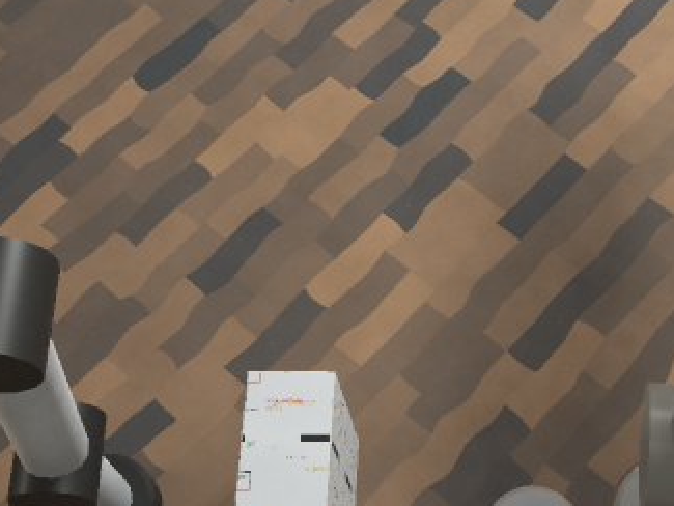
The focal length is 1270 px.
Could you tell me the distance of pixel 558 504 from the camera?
2.815 feet

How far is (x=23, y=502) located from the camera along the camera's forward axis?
34.71 inches

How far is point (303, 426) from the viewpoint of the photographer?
876 mm

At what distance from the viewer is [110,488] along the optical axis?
3.092 ft
